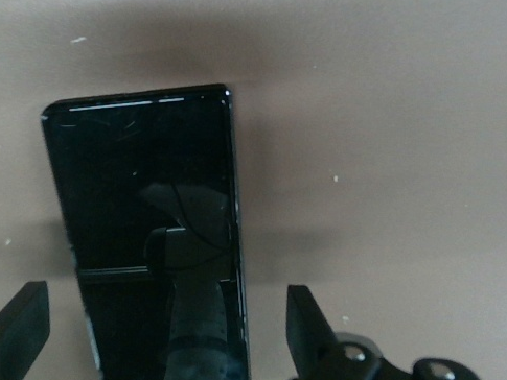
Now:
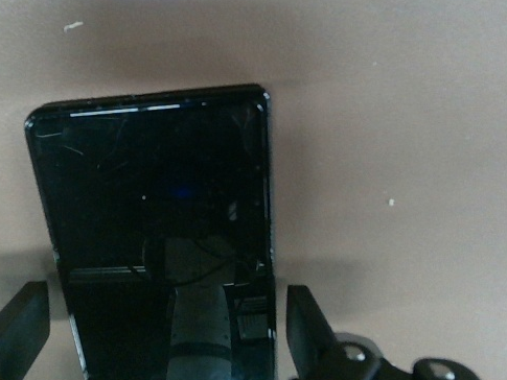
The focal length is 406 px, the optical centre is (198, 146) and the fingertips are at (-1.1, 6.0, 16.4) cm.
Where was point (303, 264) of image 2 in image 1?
[270, 234]
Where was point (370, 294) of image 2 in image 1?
[333, 262]
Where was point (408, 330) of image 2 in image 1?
[372, 296]
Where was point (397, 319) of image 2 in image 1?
[359, 286]
